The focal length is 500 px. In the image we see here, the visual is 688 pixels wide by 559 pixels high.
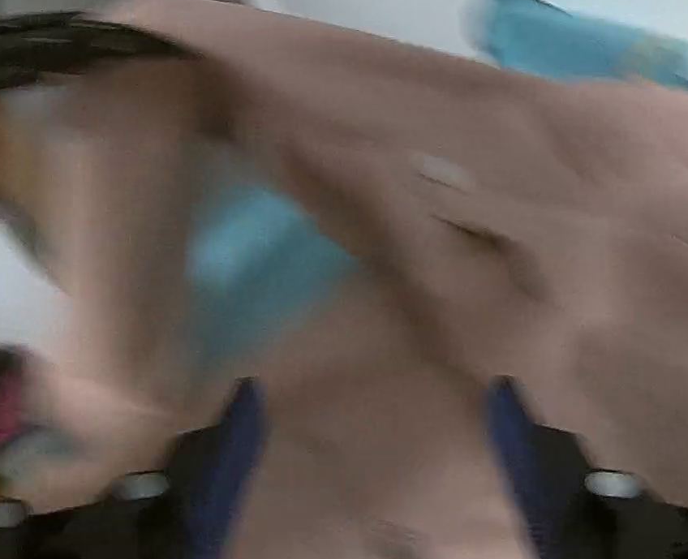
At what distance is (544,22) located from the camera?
37.7 cm

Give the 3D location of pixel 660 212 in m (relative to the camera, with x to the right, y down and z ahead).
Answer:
(0.153, -0.032, 0.207)

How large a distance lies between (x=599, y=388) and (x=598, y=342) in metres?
0.02

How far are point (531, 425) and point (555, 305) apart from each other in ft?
0.39

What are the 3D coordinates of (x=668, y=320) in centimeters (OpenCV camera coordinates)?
(13.4, 1.7, 17.6)

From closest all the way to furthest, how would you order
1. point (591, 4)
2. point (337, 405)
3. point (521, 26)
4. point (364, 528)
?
1. point (364, 528)
2. point (337, 405)
3. point (591, 4)
4. point (521, 26)

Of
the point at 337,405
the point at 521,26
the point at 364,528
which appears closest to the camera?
the point at 364,528

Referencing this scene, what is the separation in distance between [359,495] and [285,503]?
32 mm

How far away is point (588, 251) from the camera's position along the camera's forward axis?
0.675ft

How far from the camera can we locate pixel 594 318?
19.2 cm

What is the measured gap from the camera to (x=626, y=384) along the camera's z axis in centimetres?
16.8

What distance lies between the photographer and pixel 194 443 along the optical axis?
3.70 inches

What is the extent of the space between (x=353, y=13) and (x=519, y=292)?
0.73 m

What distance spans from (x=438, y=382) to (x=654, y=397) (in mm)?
89

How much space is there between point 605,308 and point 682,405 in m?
0.06

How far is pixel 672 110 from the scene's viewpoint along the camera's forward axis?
223 mm

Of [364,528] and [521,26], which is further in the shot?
[521,26]

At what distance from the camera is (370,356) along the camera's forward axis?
22.4cm

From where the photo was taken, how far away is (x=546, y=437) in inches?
3.70

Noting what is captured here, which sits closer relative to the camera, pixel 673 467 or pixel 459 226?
pixel 673 467

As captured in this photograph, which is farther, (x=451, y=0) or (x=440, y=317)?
(x=451, y=0)

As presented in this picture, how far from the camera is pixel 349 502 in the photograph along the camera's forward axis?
0.18m

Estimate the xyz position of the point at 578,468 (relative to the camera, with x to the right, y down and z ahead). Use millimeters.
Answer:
(44, 36, 84)
